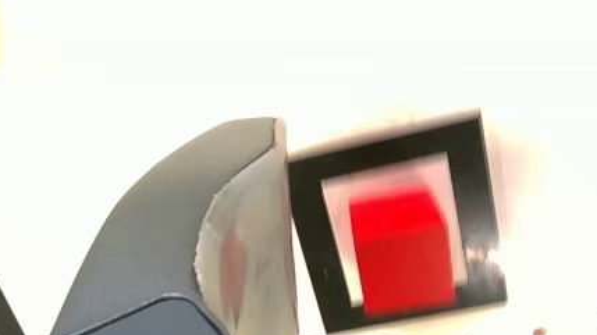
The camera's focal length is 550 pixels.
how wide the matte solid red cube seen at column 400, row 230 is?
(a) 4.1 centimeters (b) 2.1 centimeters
a
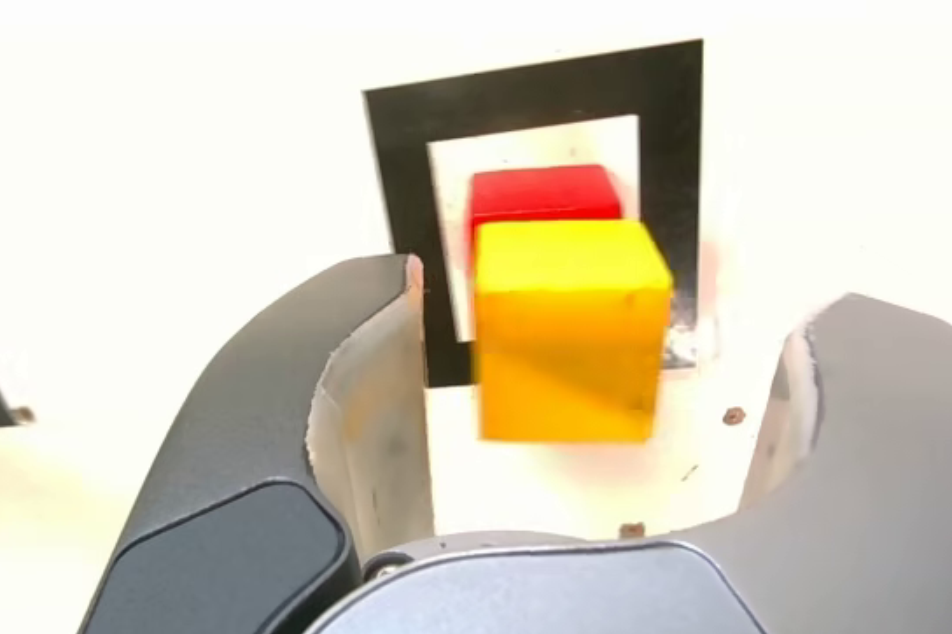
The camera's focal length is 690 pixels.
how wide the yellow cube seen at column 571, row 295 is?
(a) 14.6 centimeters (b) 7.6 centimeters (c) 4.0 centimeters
c
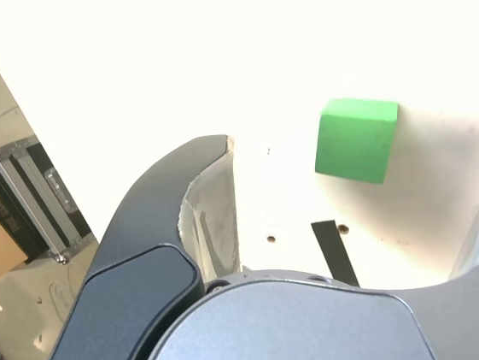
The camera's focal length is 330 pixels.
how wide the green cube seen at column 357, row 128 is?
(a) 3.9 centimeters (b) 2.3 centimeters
a
